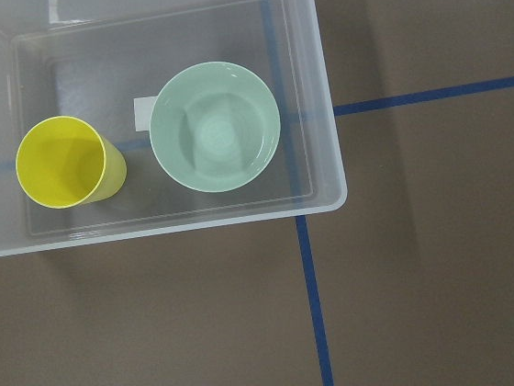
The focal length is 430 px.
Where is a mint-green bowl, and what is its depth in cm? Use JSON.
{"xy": [216, 125], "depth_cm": 43.1}
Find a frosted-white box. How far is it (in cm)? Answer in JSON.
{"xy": [324, 129], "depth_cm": 34.4}
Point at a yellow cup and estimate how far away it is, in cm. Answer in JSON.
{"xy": [67, 163], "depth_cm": 42.0}
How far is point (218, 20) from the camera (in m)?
0.45
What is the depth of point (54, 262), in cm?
42.9
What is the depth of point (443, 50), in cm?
42.6
